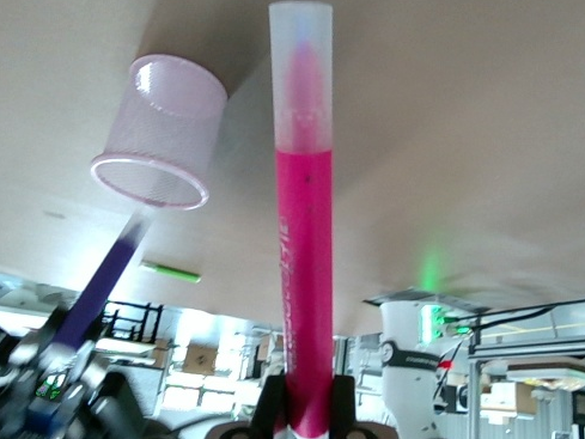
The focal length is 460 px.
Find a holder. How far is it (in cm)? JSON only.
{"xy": [163, 130], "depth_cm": 35.1}
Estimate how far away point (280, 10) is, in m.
0.105
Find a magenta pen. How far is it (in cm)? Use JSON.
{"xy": [302, 247], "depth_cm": 12.5}
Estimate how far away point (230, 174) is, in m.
0.548
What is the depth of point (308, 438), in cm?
14.9
